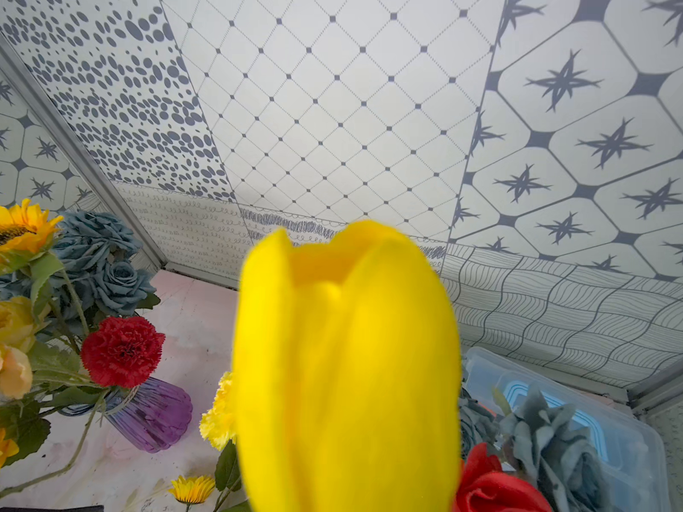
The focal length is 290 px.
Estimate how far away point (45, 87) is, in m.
0.56
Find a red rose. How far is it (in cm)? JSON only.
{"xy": [121, 353], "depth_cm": 30.7}
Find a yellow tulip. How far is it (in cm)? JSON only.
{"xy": [311, 399], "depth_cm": 6.3}
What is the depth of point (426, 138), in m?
0.37
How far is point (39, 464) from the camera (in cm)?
54.2
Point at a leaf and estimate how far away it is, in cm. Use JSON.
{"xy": [47, 265], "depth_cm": 27.2}
